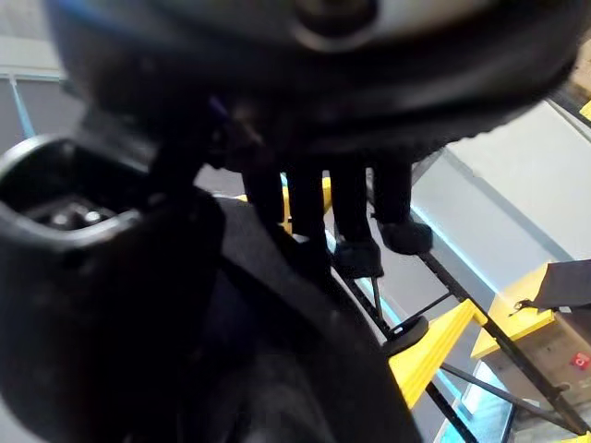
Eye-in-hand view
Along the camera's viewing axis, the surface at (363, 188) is 11.8 cm out.
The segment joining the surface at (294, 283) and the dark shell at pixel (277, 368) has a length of 2.2 cm.
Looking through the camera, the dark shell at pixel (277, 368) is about 7.4 cm away.
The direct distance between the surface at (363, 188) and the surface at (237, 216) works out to 6.0 cm.
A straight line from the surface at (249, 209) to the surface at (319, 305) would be 3.6 cm long.
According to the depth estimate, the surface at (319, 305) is 7.7 cm from the camera.
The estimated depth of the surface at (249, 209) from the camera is 8.7 cm.
